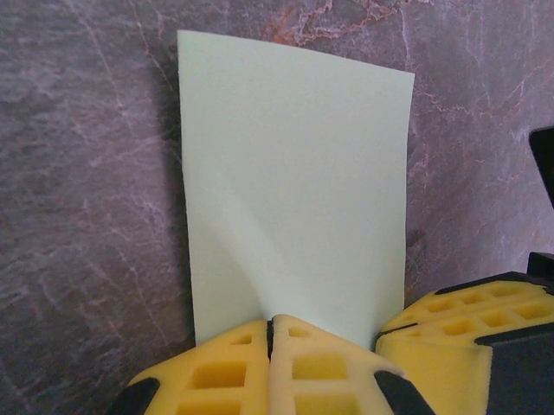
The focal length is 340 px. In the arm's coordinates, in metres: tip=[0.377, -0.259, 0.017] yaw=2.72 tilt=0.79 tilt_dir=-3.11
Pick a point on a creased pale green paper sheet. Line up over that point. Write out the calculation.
Creased pale green paper sheet: at (295, 131)
Where the gripper would land: (270, 330)
Offset right in the image ≈ 0.008 m
Offset up in the image ≈ 0.055 m
Image right, in the arm's axes = (cos(yaw), sin(yaw)) = (cos(2.72), sin(2.72)) = (-0.912, 0.409)
Image up, in the arm's axes = (-sin(yaw), cos(yaw)) = (-0.409, -0.912)
Move = offset right * image right + offset up * image up = 0.008 * (-0.912, 0.409) + 0.055 * (-0.409, -0.912) = (-0.030, -0.047) m
Target = tip + move = (0.377, -0.259) + (-0.030, -0.047) = (0.347, -0.306) m
Distance to move = sqrt((-0.030)^2 + (-0.047)^2) = 0.056 m
Lined up before moving (within 0.02 m)? 0.056 >= 0.02, so no
